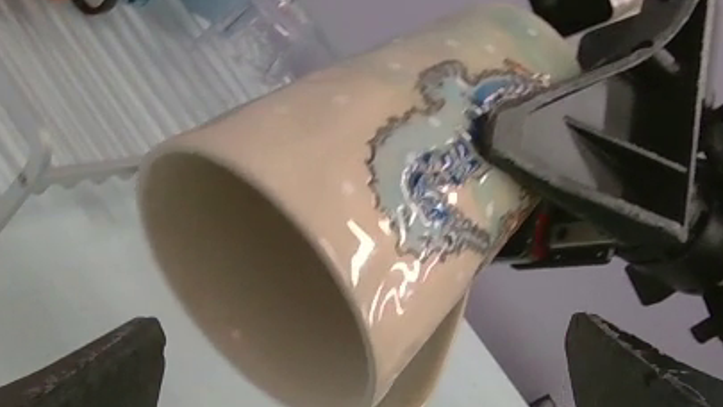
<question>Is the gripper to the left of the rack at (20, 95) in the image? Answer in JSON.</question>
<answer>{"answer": false}</answer>
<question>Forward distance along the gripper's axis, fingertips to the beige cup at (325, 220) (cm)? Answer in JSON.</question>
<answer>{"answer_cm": 3.1}</answer>
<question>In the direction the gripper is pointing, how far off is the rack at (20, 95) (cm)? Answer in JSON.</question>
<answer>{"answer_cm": 22.8}</answer>
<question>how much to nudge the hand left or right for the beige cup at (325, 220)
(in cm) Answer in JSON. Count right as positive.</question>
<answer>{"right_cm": -0.9}</answer>
